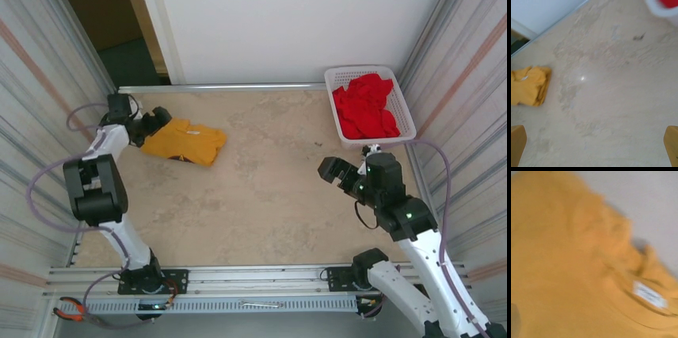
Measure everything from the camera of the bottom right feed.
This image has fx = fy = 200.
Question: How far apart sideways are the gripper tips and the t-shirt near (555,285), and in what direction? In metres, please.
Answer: 0.05 m to the left

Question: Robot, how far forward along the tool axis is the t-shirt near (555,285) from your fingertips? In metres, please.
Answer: 0.07 m

